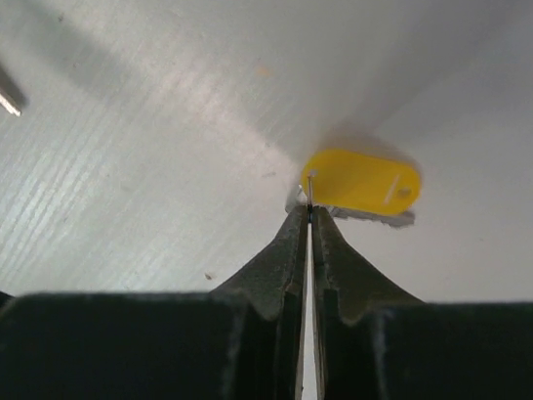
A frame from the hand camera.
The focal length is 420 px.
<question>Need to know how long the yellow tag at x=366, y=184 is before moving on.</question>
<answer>4.7cm</answer>
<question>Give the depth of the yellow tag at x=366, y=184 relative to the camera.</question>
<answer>16.2cm</answer>
